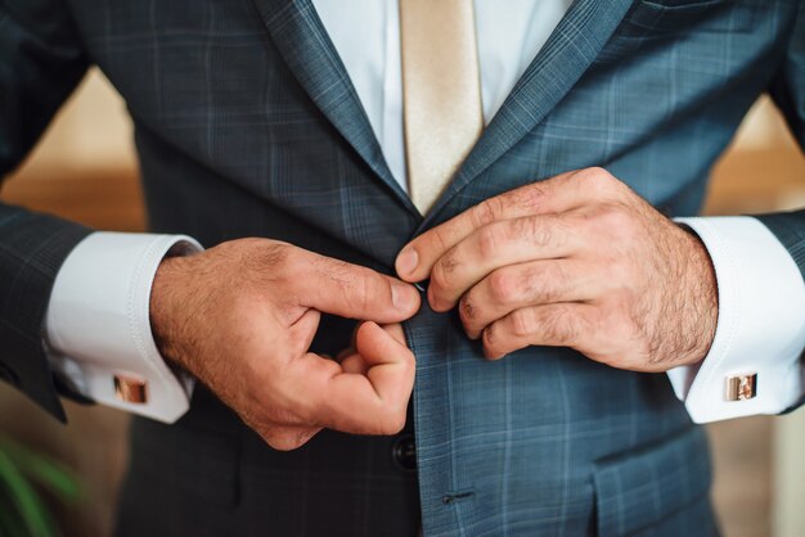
Set the gripper width for the french cuff at (115, 324): how wide is it in mm? Just the number.
Answer: 85
How far does the french cuff at (115, 324) lie from the point of view of this shot in mm? Just the number.
Answer: 525
